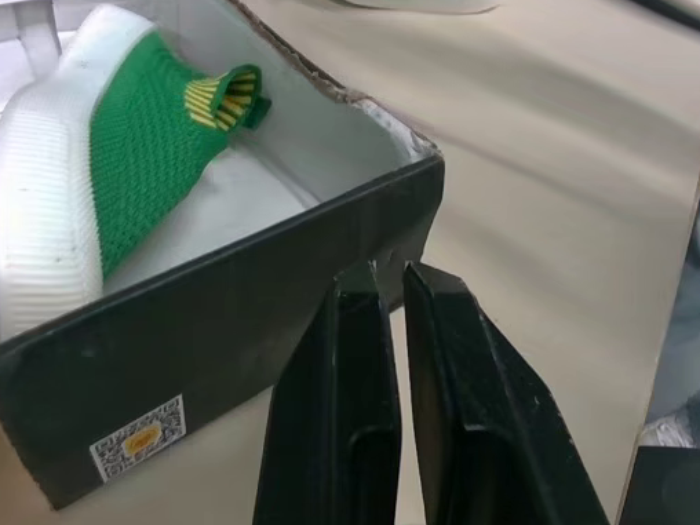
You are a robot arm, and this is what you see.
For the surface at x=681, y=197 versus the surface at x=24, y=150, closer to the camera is the surface at x=24, y=150.
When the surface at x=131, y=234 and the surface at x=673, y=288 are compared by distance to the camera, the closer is the surface at x=131, y=234.
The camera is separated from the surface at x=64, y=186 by 0.154 metres.
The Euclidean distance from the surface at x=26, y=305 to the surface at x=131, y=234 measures 0.043 metres.
